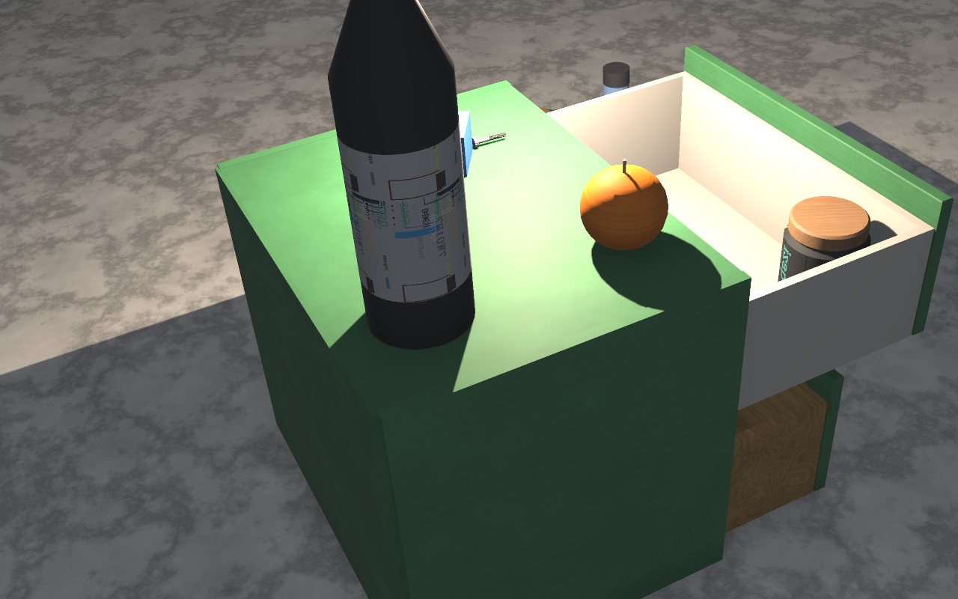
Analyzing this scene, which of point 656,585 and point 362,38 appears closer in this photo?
point 362,38

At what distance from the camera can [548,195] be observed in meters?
0.888

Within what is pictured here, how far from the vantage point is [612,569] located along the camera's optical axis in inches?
35.37

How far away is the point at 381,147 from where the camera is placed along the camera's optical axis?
25.68 inches

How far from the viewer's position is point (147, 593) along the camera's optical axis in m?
0.980

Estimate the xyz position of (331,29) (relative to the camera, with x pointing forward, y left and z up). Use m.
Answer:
(1.935, 0.257, 0.471)

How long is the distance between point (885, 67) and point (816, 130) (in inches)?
31.78

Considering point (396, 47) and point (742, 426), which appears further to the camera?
point (742, 426)

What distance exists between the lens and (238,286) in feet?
4.402

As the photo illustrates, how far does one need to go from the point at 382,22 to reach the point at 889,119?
1134 mm

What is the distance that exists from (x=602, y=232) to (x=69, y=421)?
2.177ft

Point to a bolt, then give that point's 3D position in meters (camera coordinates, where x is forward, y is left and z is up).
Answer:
(485, 139), at (0.955, -0.005, 0.138)

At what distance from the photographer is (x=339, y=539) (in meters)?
1.003

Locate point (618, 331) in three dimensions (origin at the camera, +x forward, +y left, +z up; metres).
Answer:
(0.750, -0.094, -0.022)

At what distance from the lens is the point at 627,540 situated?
88.7cm

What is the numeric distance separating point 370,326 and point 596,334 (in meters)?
0.153

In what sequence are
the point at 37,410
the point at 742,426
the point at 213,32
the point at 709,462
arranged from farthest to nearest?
the point at 213,32 > the point at 37,410 > the point at 742,426 > the point at 709,462

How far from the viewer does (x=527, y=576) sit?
85.0 cm
